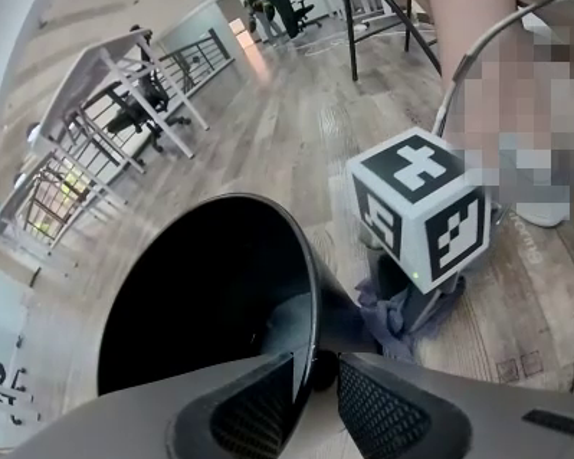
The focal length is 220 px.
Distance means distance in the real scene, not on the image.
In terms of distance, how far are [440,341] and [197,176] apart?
102.6cm

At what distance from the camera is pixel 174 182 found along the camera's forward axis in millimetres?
1072

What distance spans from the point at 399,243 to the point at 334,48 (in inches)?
78.32

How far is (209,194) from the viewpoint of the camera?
2.576ft

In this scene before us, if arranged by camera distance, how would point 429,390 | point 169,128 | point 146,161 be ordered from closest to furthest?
point 429,390 < point 169,128 < point 146,161

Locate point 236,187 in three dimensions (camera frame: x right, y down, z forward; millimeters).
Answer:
(-166, -138, 714)

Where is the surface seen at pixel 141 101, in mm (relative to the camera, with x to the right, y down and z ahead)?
(-765, -671, 970)

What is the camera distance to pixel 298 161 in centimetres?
63.2

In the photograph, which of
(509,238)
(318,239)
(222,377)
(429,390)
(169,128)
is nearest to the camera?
(429,390)

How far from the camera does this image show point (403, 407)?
0.172 feet

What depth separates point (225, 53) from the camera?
12.634 feet

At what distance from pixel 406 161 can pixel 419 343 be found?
24.9 centimetres

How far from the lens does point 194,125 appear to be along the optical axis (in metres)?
1.662

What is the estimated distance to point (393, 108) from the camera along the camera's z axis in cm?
58.7

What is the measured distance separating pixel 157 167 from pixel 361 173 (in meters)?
1.728

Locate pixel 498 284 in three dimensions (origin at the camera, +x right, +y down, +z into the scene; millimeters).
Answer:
(296, 72, 216)

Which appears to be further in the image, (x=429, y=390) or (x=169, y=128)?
(x=169, y=128)

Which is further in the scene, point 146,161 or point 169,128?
point 146,161

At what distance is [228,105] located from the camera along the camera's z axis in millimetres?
1522

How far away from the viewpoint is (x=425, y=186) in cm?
10.0

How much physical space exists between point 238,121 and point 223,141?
0.186 meters

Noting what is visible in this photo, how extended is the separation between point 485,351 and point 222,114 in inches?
68.34

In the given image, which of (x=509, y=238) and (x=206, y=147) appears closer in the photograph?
(x=509, y=238)
